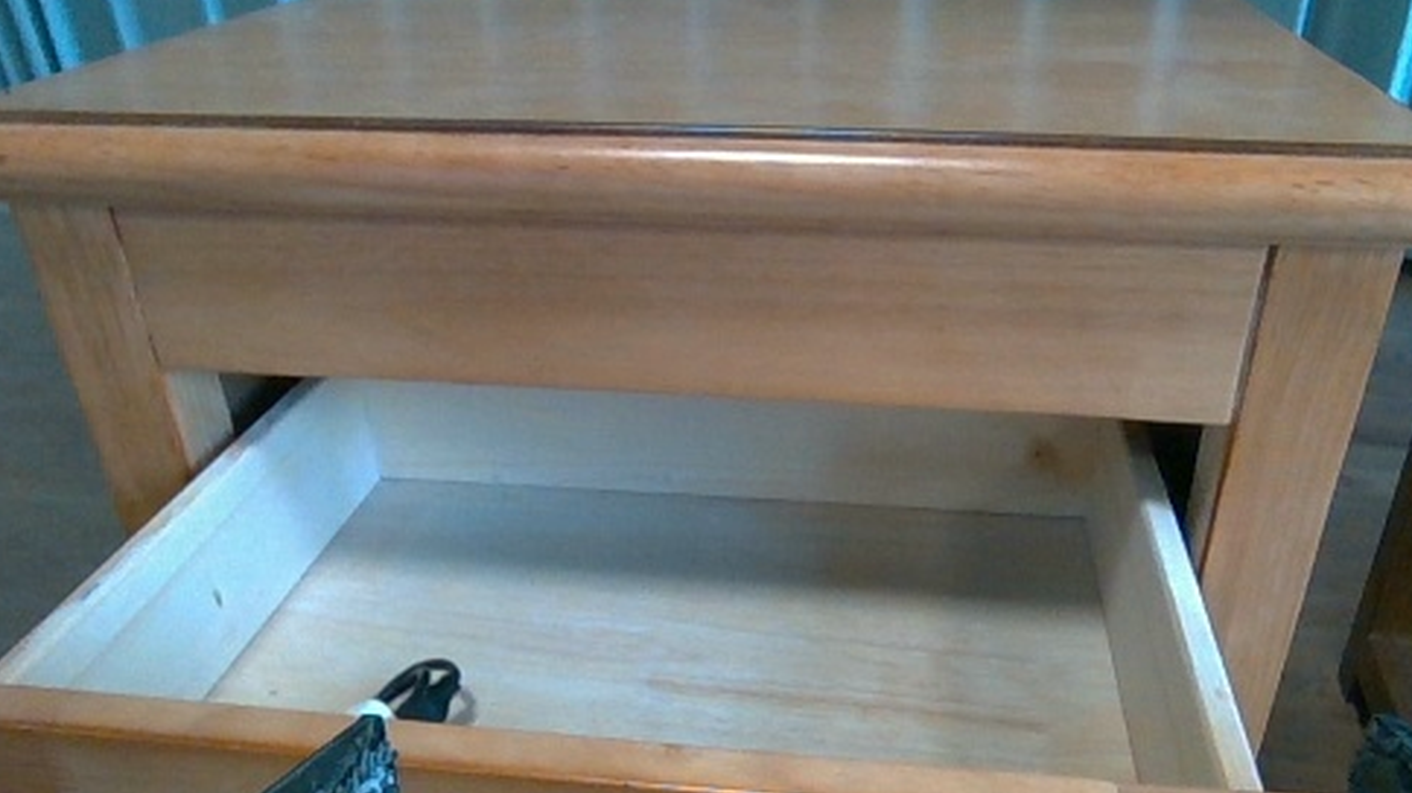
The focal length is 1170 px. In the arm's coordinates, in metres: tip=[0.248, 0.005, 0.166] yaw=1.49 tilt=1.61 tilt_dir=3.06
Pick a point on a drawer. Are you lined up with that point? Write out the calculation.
Drawer: pixel (786, 776)
Spot straight below the gripper: below the picture
Gap right in the picture ≈ -0.005 m
Gap up in the picture ≈ 0.109 m
Picture right, in the arm's axes = (cos(yaw), sin(yaw)) = (cos(1.49), sin(1.49)) = (0.081, 0.997)
Picture up, in the arm's axes = (-sin(yaw), cos(yaw)) = (-0.997, 0.081)
Move = gap right · picture right + gap up · picture up = -0.005 · (0.081, 0.997) + 0.109 · (-0.997, 0.081) = (-0.109, 0.004) m
New position = tip + move = (0.248, 0.005) + (-0.109, 0.004) = (0.139, 0.009) m
Length of the move = √((-0.109)² + 0.004²) = 0.109 m
Lined up (within 0.02 m)? 0.109 ≥ 0.02, so no
